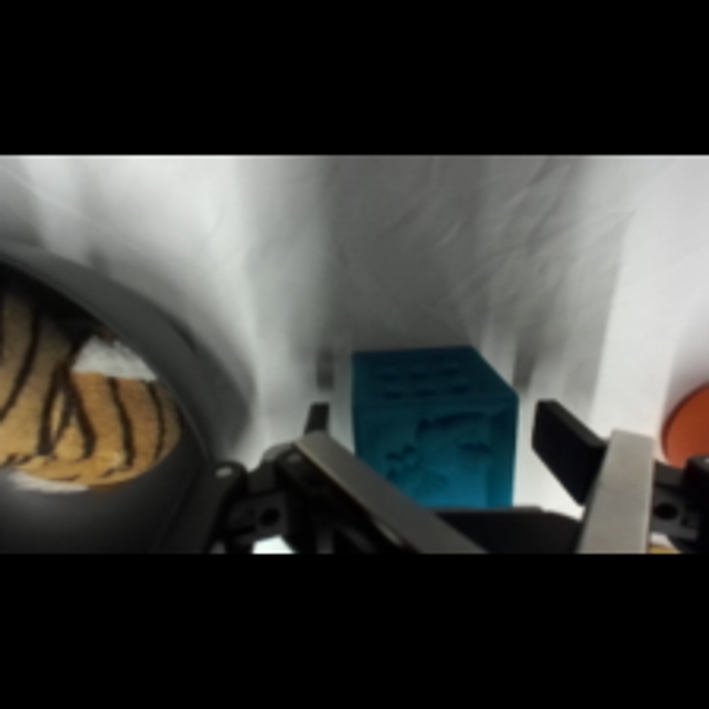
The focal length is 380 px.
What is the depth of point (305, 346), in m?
0.172
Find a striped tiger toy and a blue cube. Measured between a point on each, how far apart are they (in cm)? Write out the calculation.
Striped tiger toy: at (83, 413), depth: about 12.0 cm
Blue cube: at (438, 425), depth: about 12.9 cm
Difference in the image plane: about 11.3 cm
Depth difference = 12.9 - 12.0 = 0.9 cm
Straight-line distance = sqrt(difference in the image plane^2 + depth difference^2) = sqrt(11.3^2 + 0.9^2) = 11.3 cm
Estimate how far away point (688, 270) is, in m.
0.161
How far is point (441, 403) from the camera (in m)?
0.127
